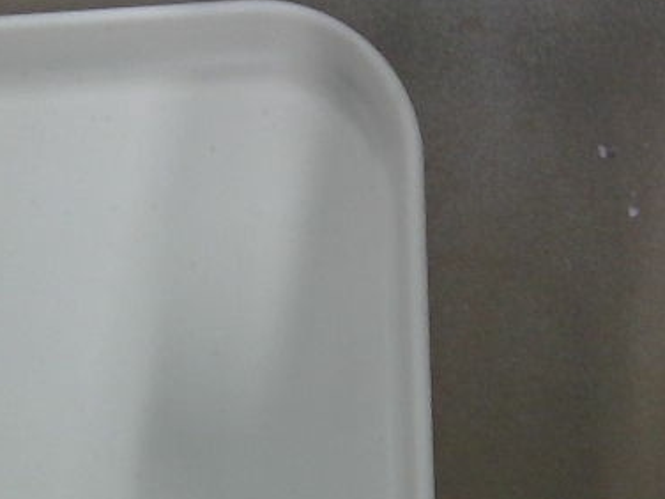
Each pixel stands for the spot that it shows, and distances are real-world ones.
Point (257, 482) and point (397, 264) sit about 56 millimetres from each other.
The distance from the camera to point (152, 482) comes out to 179 millimetres.
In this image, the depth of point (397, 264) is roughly 178 millimetres.
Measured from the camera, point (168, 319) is 182 millimetres away.
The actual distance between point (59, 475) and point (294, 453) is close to 52 millimetres.
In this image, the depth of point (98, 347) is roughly 183 millimetres.
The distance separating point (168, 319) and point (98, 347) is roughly 17 millimetres.
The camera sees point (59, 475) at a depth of 181 millimetres.
